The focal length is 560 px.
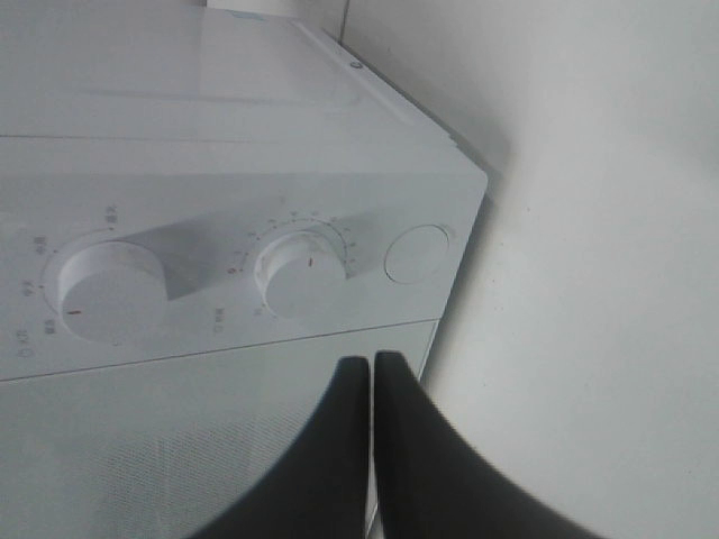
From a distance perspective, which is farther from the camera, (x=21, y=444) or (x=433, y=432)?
(x=21, y=444)

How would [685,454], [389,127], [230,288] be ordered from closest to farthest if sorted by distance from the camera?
[685,454]
[230,288]
[389,127]

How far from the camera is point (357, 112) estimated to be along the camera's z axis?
298 mm

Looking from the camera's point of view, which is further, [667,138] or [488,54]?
[488,54]

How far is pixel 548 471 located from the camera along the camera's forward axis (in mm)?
244

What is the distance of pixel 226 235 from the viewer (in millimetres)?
228

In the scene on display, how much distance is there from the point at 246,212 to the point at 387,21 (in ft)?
0.741

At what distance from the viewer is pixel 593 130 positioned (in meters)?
0.230

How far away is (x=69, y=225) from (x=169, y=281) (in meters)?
0.043

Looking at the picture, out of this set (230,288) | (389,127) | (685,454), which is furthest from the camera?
(389,127)

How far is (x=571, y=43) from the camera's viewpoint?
0.797 ft

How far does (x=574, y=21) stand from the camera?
242 millimetres

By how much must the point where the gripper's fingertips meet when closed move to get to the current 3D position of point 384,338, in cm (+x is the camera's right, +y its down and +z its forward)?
(1.3, 1.5, 17.2)

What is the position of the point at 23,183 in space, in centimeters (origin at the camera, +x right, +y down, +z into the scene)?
(-11.3, -2.2, 19.0)

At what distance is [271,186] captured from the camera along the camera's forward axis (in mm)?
226

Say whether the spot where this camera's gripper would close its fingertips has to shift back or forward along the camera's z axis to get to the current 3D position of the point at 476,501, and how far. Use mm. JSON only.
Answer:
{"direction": "back", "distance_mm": 52}

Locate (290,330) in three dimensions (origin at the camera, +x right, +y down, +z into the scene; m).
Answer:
(-0.033, 0.039, 0.266)

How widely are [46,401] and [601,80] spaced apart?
0.263 m

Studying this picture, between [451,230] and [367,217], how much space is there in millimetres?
47

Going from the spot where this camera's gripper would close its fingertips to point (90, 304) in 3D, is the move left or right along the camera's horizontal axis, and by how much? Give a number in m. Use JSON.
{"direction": "left", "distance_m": 0.098}

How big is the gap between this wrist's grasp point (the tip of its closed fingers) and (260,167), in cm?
12.8

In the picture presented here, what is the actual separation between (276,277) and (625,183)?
142 millimetres

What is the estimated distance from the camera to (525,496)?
0.070 m

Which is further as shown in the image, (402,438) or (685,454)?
(685,454)

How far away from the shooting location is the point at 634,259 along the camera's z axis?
210 millimetres

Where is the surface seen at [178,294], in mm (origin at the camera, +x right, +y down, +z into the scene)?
(-75, 19, 234)

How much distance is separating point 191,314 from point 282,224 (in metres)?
0.056
